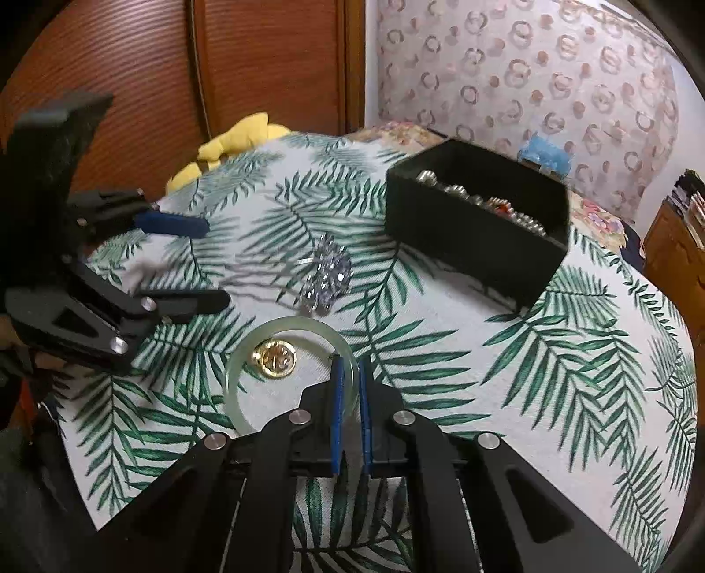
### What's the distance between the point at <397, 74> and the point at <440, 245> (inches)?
approximately 88.2 in

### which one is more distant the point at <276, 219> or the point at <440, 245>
the point at <276, 219>

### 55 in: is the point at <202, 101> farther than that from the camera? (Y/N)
N

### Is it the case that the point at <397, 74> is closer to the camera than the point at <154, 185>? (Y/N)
N

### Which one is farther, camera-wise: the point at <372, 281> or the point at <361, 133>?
the point at <361, 133>

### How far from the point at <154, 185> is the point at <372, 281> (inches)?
approximately 36.1 in

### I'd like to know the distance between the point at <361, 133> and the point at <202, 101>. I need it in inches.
approximately 30.0 in

